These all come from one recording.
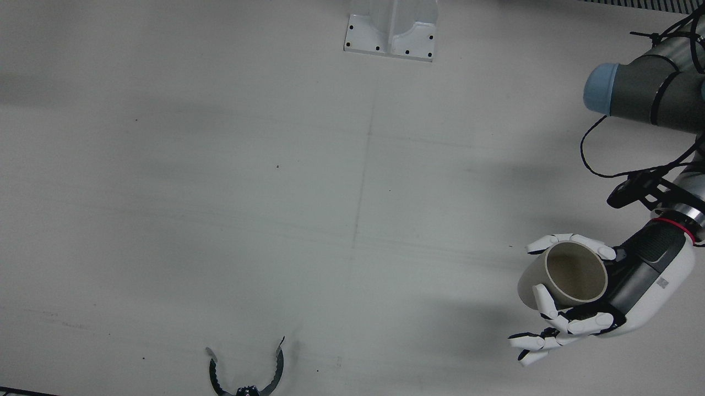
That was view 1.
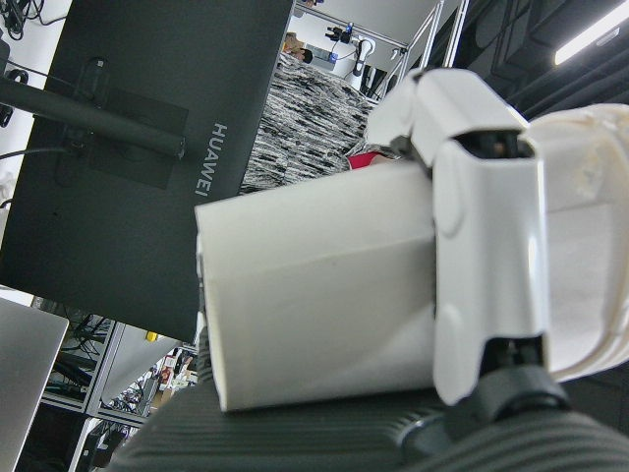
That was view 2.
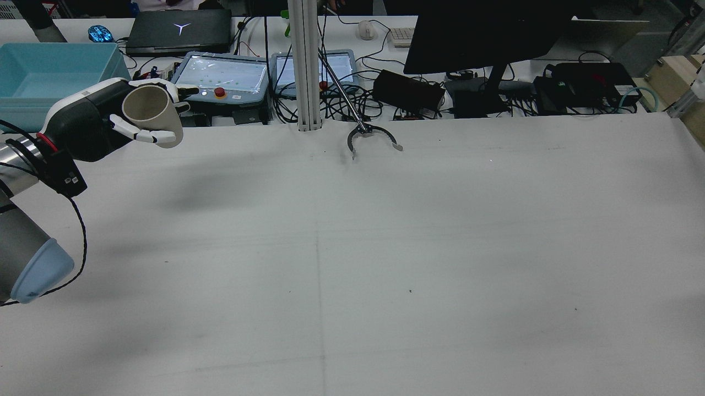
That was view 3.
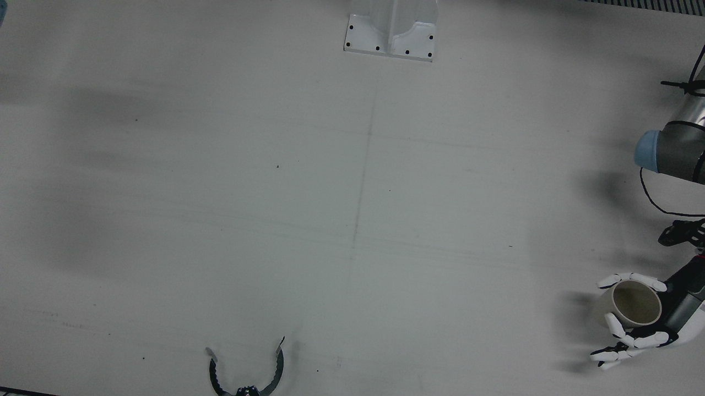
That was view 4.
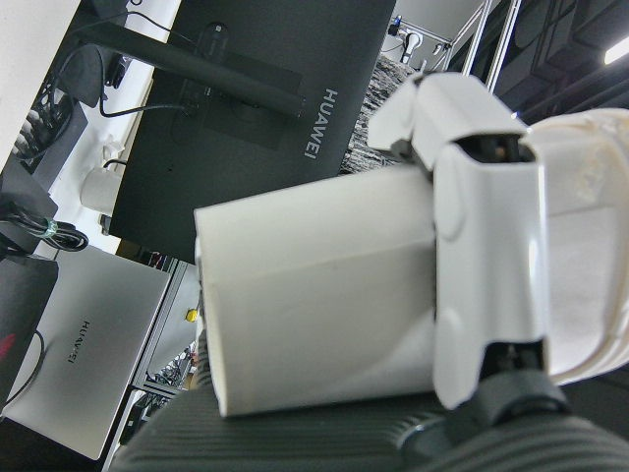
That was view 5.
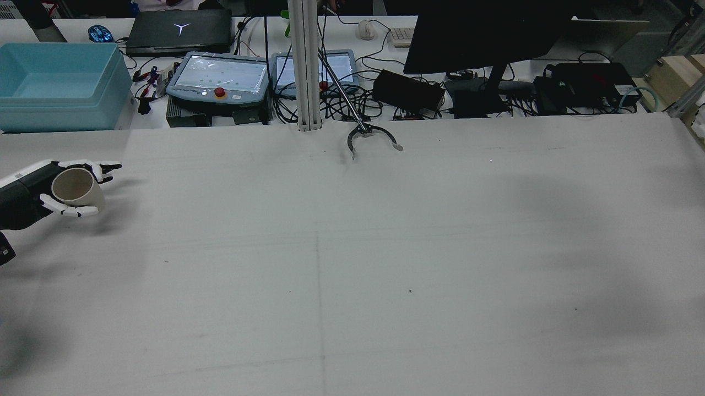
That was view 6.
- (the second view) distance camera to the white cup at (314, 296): 9.6 cm
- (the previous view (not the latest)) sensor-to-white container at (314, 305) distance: 9.4 cm
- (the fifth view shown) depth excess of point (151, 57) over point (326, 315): 50.3 cm
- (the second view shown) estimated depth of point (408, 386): 10.4 cm
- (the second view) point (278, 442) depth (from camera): 8.9 cm
